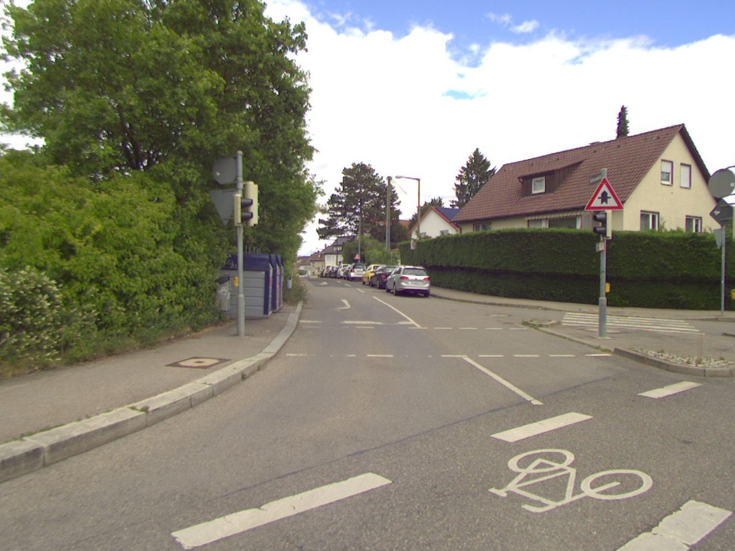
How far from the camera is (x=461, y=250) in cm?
2881

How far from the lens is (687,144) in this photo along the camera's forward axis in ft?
103

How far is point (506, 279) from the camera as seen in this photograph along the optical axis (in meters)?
25.2

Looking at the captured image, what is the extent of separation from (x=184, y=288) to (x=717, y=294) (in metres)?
20.8

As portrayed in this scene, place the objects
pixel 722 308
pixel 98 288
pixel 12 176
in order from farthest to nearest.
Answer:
1. pixel 722 308
2. pixel 12 176
3. pixel 98 288

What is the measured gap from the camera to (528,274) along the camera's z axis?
24.2 metres

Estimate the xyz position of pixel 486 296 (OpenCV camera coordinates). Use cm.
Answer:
(529, 89, 2434)

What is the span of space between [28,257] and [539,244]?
20133 mm

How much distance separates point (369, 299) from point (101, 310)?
1427 cm

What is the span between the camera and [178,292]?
1057 cm

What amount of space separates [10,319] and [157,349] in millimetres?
2315

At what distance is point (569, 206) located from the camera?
102 ft

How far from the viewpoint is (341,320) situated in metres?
14.9

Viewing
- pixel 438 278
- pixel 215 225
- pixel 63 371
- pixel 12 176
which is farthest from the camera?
pixel 438 278

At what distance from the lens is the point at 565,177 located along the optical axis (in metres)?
33.7

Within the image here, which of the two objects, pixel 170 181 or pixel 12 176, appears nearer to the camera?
pixel 12 176

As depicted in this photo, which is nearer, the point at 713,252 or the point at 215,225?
the point at 215,225

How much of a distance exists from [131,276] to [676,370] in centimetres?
896

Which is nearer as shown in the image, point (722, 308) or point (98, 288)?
point (98, 288)

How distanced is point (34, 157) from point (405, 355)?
7943 mm

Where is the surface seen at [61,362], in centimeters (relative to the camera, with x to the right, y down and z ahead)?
(-415, 113, 720)

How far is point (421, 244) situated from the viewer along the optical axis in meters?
37.2

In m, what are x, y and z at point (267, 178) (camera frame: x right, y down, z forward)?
(-3.48, -3.24, 18.67)
